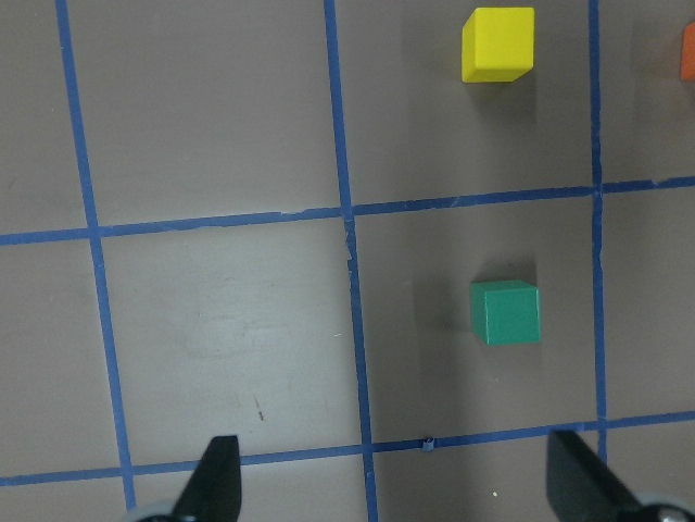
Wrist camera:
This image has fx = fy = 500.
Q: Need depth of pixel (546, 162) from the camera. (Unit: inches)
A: Approximately 18.9 in.
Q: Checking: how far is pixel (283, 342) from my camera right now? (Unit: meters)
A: Approximately 0.491 m.
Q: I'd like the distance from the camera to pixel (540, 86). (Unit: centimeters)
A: Approximately 47.1 cm.
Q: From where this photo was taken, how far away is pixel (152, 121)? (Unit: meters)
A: Approximately 0.462 m.
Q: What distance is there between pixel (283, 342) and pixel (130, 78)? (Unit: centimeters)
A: Approximately 28.2 cm.
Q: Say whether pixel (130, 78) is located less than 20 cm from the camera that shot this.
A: No.
